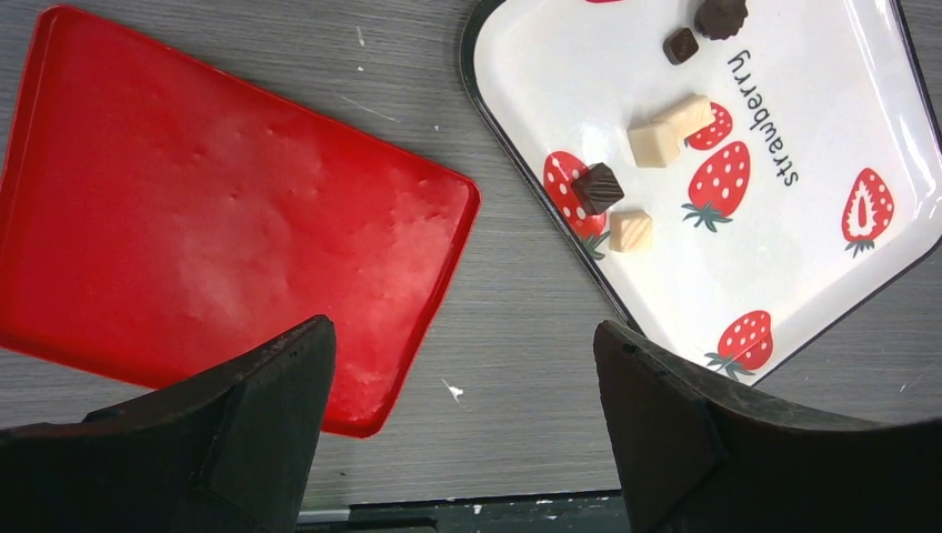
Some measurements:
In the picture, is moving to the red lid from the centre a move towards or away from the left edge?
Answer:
towards
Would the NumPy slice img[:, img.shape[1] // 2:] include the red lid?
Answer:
no
